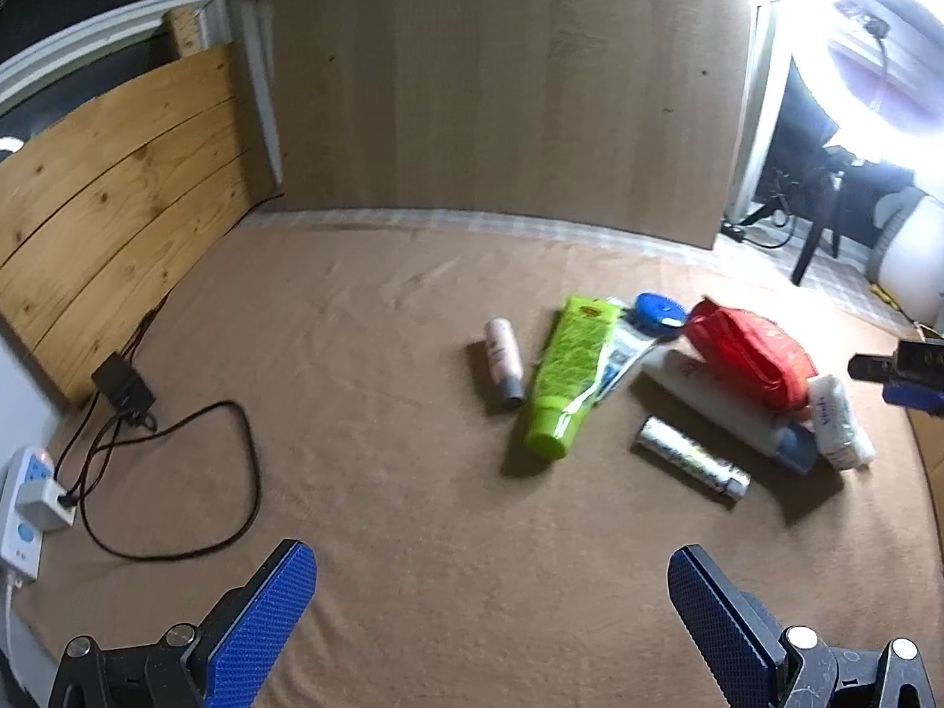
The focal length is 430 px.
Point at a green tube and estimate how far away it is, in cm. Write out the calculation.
Position in the image: (573, 363)
Edges: (541, 367), (599, 388)
Apparent size = √((599 − 541)² + (388 − 367)²) = 62 px
Actual size ≈ 4.2 cm
Distance from the camera = focal length × actual size ÷ apparent size = 430 × 4.2 ÷ 62 = 29.1 cm
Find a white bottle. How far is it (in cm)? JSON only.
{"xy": [777, 437], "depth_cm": 24.0}
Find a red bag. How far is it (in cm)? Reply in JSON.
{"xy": [746, 347], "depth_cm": 24.2}
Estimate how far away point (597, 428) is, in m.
0.277
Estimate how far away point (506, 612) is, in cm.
20.8
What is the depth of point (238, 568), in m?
0.216
